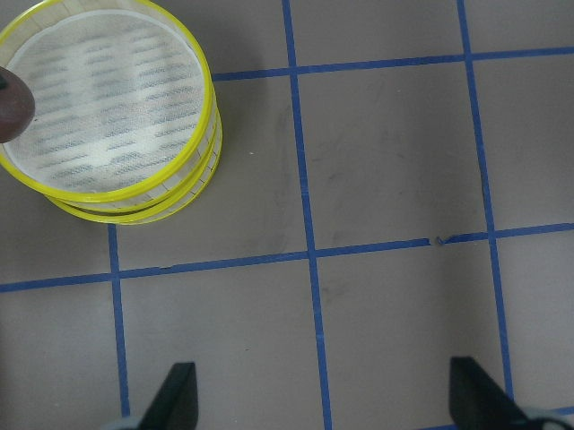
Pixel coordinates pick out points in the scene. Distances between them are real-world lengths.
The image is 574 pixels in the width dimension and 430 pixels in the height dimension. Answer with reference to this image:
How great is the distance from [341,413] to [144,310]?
27.6cm

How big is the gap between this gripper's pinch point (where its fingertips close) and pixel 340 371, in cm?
39.0

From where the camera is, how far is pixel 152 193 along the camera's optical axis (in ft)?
1.34

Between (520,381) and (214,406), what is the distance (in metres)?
0.39

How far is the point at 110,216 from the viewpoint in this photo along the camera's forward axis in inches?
17.92

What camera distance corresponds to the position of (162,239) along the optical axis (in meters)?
0.52

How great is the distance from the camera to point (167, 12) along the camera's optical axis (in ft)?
1.34

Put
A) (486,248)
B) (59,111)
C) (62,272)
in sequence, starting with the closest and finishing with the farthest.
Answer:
(59,111) < (62,272) < (486,248)

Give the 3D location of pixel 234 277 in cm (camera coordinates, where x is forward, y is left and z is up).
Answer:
(51.8, 7.2, -8.1)

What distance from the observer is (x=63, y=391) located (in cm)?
49.8

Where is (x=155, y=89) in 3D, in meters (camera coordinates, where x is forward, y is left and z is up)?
(0.437, 0.144, 0.130)

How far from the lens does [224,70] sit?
0.53 m

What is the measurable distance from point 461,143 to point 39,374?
60.3cm

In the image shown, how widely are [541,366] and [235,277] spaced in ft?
1.35

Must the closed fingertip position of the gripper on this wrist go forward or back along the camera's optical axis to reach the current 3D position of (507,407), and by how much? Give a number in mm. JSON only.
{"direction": "back", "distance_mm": 49}

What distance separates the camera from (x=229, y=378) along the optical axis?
20.13 inches

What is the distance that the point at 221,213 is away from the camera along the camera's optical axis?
52.1 cm

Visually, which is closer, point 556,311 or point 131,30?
point 131,30

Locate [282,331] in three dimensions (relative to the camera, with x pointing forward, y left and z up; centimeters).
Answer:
(51.8, 1.2, -15.0)

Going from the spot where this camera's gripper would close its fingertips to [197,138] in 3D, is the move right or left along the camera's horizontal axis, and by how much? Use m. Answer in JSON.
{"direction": "left", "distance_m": 0.101}

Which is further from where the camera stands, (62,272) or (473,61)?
(473,61)

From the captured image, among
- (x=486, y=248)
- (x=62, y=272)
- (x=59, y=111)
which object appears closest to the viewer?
(x=59, y=111)

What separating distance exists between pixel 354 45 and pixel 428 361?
0.42 metres

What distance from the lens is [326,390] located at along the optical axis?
518mm

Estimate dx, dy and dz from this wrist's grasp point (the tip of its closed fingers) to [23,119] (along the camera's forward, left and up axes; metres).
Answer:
(0.184, 0.234, 0.137)

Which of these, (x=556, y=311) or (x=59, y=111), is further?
(x=556, y=311)

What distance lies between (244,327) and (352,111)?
30.8 cm
